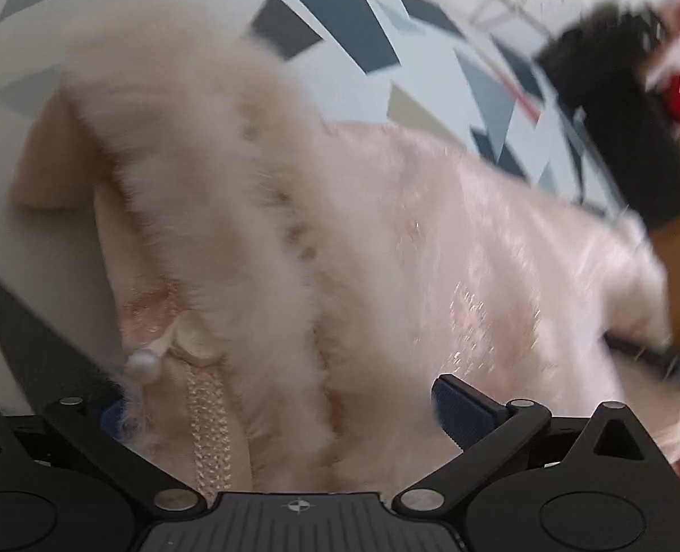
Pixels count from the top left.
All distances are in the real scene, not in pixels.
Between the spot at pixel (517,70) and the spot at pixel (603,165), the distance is 0.248 m.
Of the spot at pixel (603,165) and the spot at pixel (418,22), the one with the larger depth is the spot at pixel (603,165).
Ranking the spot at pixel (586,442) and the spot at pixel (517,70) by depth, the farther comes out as the spot at pixel (517,70).
